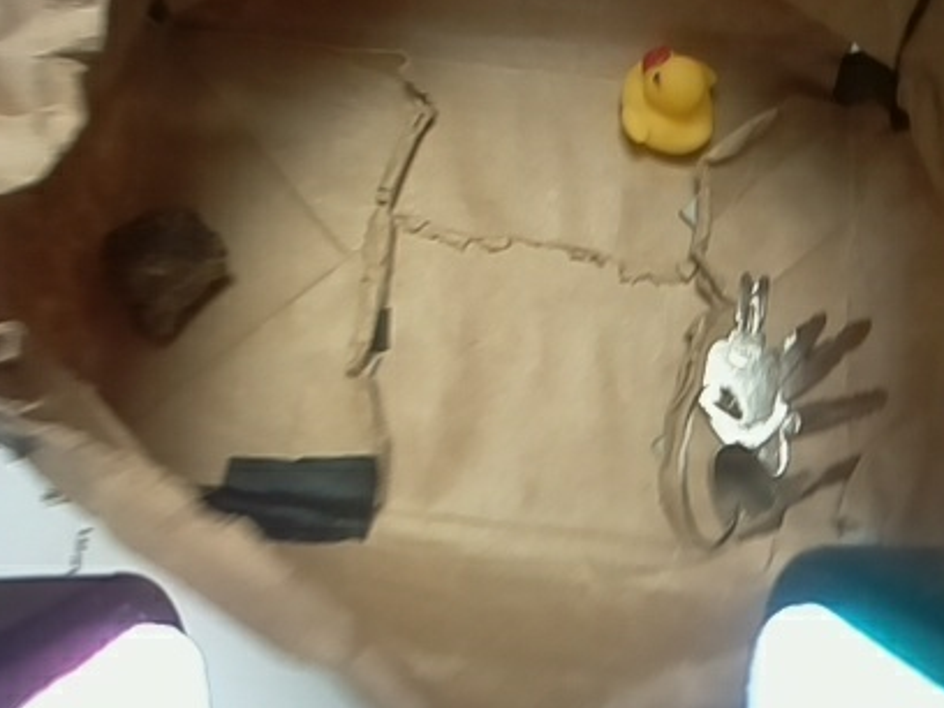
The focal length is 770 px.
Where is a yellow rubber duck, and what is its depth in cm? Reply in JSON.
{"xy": [665, 89], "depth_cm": 23.5}
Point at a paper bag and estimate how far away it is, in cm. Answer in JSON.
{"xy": [357, 52], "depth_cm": 26.0}
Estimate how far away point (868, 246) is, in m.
0.245
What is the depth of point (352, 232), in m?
0.251
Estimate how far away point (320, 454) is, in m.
0.238
